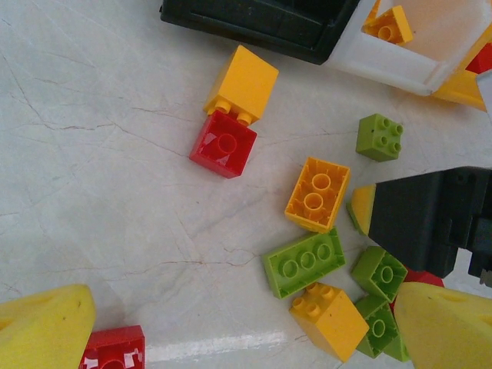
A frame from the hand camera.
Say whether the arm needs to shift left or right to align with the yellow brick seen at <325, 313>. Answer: Hmm, right.
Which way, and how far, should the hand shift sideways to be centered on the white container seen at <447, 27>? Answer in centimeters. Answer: For the white container seen at <447, 27>: 17.4cm right.
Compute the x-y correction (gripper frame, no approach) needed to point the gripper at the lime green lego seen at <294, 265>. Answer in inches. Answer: You'd move 1.5in right and 2.9in down.
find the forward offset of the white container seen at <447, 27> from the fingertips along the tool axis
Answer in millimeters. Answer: 219mm in the pointing direction.
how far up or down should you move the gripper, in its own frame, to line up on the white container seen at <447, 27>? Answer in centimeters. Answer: It's 8.2cm up.
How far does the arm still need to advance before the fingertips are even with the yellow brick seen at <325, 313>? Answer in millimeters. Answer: 74mm in the pointing direction.
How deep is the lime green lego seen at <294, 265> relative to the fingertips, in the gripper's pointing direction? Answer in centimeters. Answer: Close to 10.1cm.
